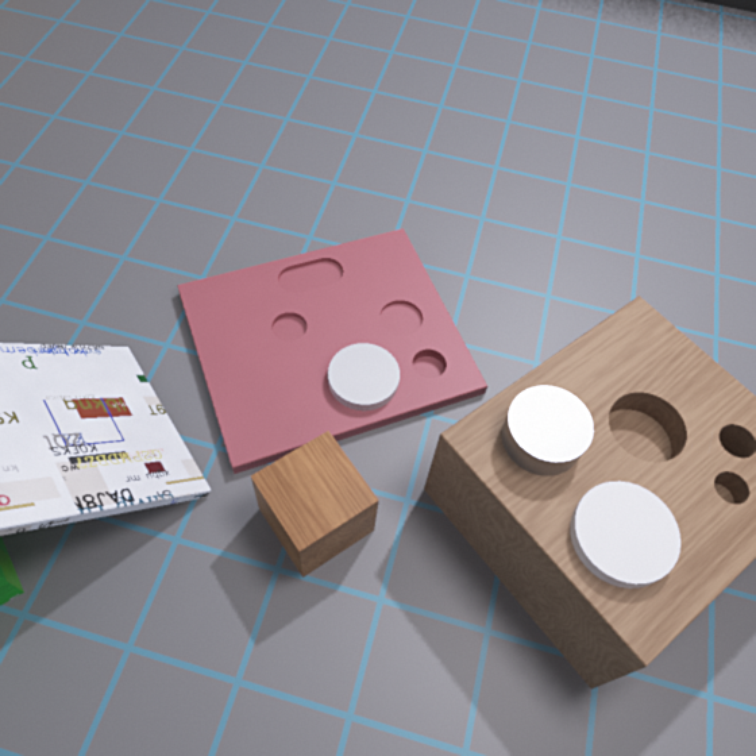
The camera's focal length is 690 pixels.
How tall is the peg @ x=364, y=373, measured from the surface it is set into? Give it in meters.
0.008

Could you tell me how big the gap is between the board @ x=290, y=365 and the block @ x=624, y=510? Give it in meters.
0.026

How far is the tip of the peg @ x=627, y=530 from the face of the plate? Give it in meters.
0.008

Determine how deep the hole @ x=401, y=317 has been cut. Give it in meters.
0.003

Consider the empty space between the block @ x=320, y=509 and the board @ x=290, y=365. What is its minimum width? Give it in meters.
0.014

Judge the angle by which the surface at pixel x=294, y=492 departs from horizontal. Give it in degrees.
0

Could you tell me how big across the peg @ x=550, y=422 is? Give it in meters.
0.039

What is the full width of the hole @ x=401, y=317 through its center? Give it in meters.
0.028

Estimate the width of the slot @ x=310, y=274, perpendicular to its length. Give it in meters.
0.023

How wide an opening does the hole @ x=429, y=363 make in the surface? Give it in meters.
0.021

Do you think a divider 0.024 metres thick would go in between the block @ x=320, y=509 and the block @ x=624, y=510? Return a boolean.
True

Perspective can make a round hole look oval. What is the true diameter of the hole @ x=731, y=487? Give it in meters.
0.017

